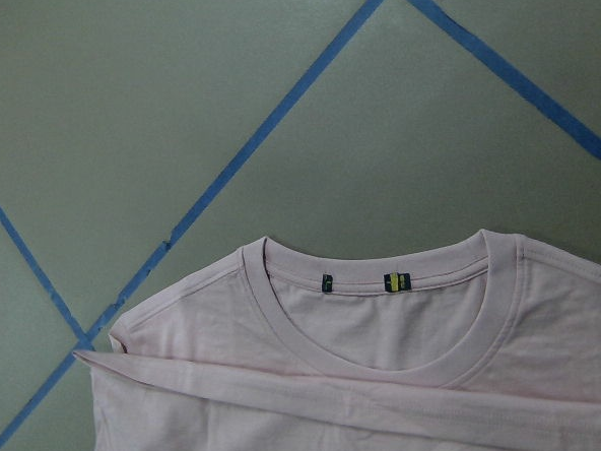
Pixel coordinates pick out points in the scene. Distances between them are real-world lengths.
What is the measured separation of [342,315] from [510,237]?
0.12 metres

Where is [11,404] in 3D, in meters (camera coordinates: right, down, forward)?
(-0.279, 0.173, 0.459)

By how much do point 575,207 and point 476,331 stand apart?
95 millimetres

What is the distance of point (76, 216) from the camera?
17.04 inches

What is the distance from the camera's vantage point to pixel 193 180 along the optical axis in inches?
15.03

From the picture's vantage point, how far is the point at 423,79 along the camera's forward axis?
1.021 feet

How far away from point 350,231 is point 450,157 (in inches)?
3.25

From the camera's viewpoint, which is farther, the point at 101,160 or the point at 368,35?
the point at 101,160

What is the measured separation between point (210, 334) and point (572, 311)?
0.25 m

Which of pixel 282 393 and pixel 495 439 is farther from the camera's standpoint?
pixel 282 393

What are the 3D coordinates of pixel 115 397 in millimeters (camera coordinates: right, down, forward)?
(-158, 147, 406)

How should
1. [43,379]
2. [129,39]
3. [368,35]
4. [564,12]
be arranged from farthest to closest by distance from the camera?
[43,379]
[129,39]
[368,35]
[564,12]

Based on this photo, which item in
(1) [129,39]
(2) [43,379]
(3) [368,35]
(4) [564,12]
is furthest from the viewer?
(2) [43,379]

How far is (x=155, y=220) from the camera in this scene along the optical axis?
1.299ft

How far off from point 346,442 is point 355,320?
0.09 meters

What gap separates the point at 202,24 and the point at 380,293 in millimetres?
258

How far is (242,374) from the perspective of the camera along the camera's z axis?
359mm

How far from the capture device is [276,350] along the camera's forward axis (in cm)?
35.0

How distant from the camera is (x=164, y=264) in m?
0.39

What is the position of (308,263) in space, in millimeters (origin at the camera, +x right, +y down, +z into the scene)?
(6, 28, 340)

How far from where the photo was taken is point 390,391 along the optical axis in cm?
31.3

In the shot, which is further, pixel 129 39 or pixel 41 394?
pixel 41 394

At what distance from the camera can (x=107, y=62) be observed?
423 mm
